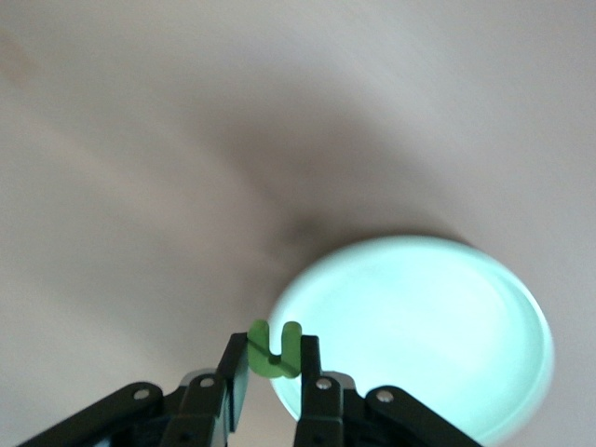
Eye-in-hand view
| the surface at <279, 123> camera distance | 23.2 centimetres |
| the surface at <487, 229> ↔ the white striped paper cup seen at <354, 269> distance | No white striped paper cup in this image |
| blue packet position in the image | Not in this picture |
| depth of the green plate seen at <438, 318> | 26.6 centimetres |
